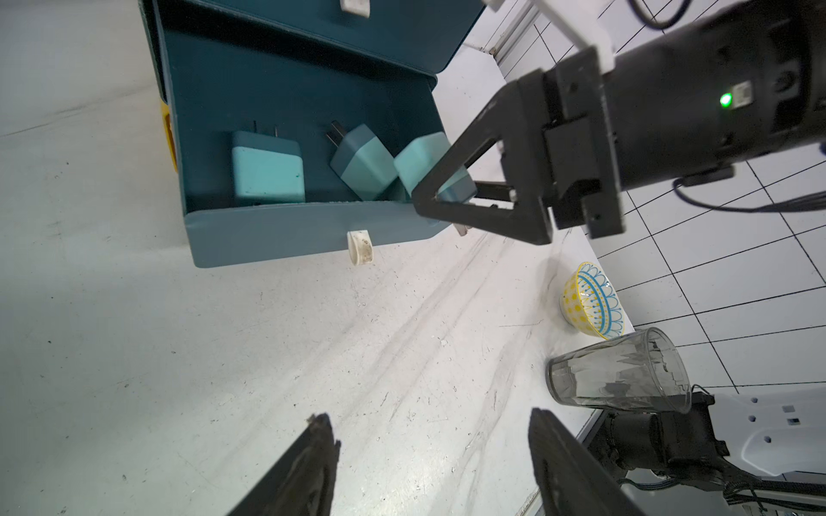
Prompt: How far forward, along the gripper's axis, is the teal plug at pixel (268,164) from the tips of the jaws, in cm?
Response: Approx. 8.9 cm.

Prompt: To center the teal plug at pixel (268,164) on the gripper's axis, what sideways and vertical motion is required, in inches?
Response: It's 3.2 in left and 2.4 in up in the gripper's frame.

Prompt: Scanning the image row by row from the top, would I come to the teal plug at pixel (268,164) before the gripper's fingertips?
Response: Yes.

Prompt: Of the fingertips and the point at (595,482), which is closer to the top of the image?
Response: The fingertips are nearer the top of the image than the point at (595,482).

